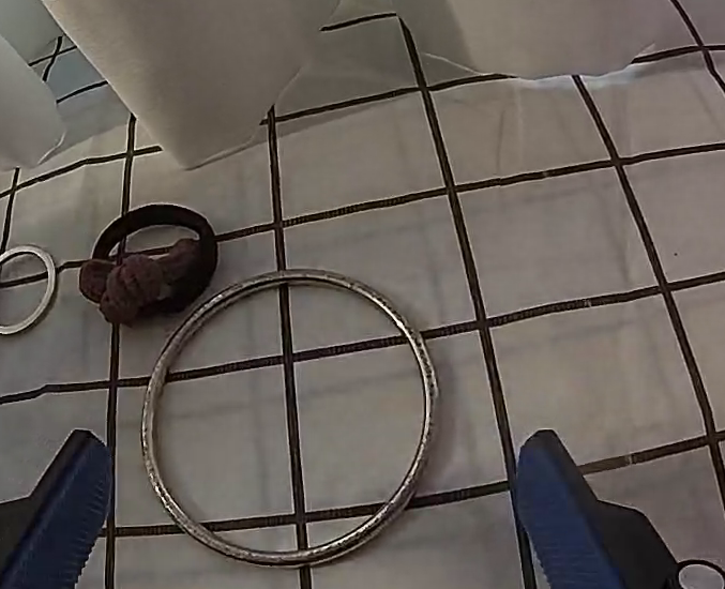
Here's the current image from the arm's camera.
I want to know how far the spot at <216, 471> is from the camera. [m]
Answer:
~0.146 m
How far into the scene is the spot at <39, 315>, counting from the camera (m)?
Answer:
~0.173 m
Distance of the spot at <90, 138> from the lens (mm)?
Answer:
~204 mm
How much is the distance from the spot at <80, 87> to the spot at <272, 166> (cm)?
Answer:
~9.4 cm
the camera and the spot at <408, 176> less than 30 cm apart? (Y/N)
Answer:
Y
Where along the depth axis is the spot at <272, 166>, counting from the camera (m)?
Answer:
~0.185 m
